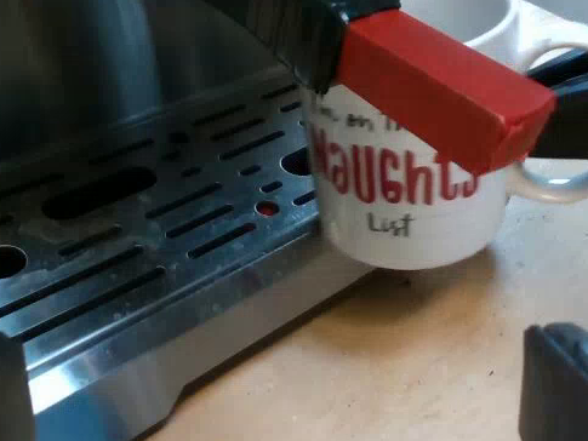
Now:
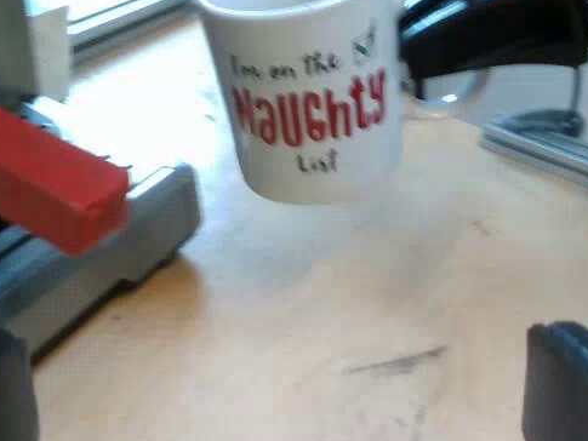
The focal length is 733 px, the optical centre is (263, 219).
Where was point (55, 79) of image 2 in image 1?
hidden
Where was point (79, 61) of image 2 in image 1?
hidden
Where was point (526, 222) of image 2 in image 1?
out of view
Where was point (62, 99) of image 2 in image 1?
hidden
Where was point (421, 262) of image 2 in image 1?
out of view
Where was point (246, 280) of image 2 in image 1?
[550, 272]
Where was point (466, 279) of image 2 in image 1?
out of view
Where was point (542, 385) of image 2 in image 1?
on the gripper
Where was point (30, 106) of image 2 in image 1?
hidden
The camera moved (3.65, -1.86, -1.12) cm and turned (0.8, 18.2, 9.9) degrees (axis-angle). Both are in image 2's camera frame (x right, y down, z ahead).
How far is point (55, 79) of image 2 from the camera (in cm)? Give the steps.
Same point in image 1: hidden, so can't triangulate
Depth ~ 55.8 cm
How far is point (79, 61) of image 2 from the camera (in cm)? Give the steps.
Same point in image 1: hidden, so can't triangulate
Depth ~ 62.6 cm
